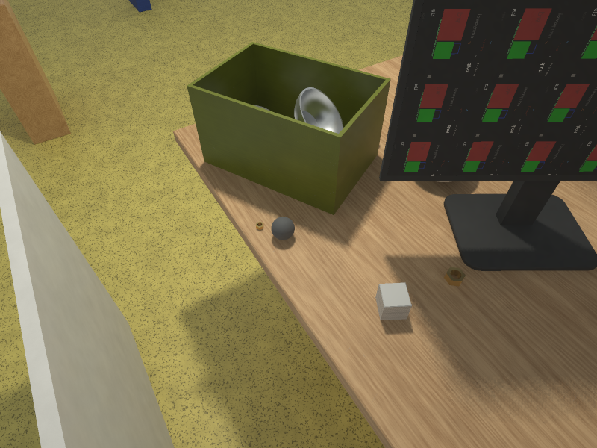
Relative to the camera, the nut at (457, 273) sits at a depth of 63.3 centimeters.
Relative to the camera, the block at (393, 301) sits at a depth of 56.3 centimeters.
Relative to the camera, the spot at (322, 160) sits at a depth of 64.9 centimeters.
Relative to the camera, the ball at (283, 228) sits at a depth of 65.9 centimeters.
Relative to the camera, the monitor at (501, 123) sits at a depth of 52.9 centimeters.
